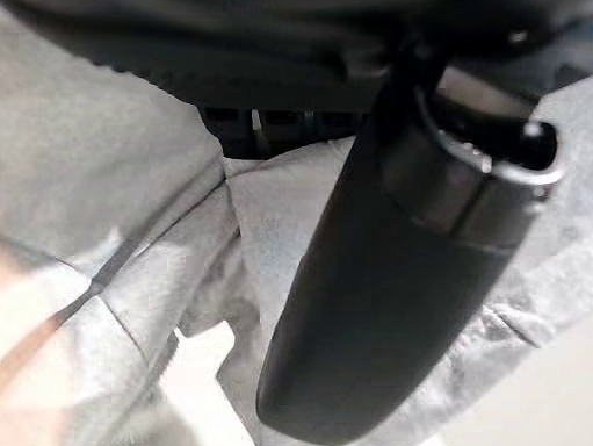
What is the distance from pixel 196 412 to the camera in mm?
140

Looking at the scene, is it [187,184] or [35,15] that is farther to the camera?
[187,184]

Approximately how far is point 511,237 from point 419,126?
22mm

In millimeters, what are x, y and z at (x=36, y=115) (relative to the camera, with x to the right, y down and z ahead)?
(-75, -31, 107)

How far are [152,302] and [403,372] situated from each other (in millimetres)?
93

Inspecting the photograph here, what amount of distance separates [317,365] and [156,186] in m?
0.079

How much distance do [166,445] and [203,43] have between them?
16.8 centimetres

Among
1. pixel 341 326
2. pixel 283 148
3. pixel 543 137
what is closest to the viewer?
pixel 543 137

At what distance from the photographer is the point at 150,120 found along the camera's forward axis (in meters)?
0.111

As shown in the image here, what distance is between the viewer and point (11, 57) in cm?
9.9

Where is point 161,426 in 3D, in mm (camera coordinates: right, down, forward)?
(-57, 86, 149)

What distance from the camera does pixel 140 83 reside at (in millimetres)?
109

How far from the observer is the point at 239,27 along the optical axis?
5.0cm

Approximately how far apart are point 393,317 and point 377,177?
0.091 ft

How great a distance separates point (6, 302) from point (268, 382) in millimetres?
106

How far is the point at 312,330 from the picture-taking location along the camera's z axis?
71 mm

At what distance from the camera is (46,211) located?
124 millimetres

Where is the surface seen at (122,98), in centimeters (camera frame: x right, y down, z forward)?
(-5.1, -3.6, 10.7)

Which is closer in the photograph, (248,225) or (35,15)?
(35,15)

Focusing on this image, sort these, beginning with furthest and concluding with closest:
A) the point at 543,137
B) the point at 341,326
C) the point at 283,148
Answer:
the point at 283,148
the point at 341,326
the point at 543,137

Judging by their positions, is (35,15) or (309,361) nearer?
(35,15)

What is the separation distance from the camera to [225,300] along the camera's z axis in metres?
0.123

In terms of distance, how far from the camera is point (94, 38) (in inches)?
2.23
